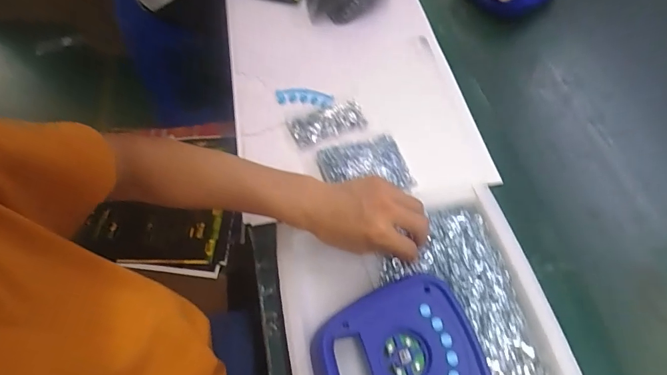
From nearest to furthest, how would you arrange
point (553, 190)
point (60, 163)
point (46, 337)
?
point (46, 337) < point (60, 163) < point (553, 190)

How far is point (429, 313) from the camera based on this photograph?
0.448 meters

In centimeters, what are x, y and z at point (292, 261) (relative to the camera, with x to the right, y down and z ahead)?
(-5.2, 9.3, 51.4)

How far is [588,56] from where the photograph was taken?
0.758m

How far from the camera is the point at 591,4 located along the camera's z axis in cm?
74.3

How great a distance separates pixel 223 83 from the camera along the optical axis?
1.534 meters

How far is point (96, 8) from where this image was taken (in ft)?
6.778

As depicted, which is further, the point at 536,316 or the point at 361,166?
the point at 361,166

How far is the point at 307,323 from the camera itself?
48.1cm

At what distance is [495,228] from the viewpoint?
52.1 centimetres

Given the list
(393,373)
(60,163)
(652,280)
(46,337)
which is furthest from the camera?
(652,280)

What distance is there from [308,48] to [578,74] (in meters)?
0.519

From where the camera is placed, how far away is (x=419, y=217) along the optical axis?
47.0 centimetres

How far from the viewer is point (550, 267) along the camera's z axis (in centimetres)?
52.2

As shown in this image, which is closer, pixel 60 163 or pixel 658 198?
pixel 60 163

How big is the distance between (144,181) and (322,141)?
263 mm

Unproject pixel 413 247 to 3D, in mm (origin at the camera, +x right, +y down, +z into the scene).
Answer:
(91, 67, 461)

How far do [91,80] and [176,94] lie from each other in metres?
0.490

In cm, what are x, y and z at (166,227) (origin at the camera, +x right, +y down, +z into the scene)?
(-42.2, 10.0, 102.9)

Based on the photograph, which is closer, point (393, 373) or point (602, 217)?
point (393, 373)

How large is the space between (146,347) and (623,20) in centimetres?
90.6

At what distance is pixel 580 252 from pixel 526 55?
40.3cm

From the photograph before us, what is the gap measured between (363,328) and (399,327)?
4.0 cm
